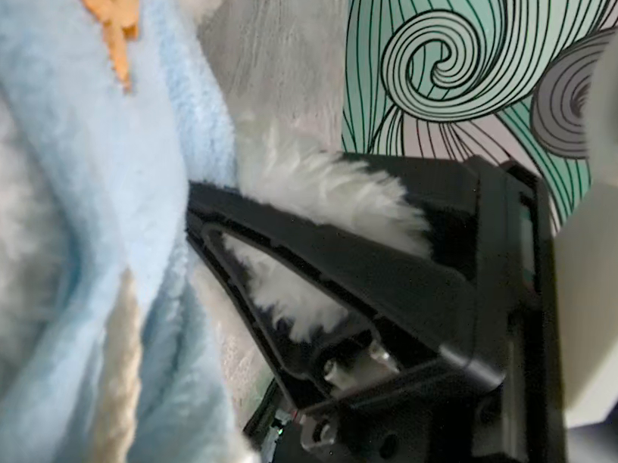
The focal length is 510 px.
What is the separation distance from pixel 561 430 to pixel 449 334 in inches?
1.29

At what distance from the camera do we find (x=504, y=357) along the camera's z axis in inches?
5.46

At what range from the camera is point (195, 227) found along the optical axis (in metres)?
0.143

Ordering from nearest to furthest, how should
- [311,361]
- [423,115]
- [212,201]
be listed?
[212,201], [311,361], [423,115]

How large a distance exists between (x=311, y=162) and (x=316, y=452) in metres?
0.081

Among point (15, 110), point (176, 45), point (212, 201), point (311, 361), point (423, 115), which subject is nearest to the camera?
point (15, 110)

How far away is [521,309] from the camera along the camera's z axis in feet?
0.496

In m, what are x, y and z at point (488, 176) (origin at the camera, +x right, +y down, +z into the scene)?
(0.049, -0.016, 0.170)

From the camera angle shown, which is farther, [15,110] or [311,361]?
[311,361]

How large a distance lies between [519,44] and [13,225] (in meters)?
0.621

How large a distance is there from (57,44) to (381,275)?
0.313 ft

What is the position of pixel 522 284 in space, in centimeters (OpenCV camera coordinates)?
(5.2, 1.2, 15.4)

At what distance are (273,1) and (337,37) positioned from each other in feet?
0.580

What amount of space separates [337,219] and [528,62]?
525 mm

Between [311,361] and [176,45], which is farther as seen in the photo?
[311,361]

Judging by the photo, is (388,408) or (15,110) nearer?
(15,110)

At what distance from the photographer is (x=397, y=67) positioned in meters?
0.636

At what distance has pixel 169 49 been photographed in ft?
0.367

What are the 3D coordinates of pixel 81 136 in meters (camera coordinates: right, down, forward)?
(-0.032, -0.012, 0.065)

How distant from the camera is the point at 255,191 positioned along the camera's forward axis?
5.76 inches

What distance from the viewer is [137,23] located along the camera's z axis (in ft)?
0.300

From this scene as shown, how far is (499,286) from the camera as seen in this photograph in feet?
0.484

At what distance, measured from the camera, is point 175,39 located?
11.4 cm
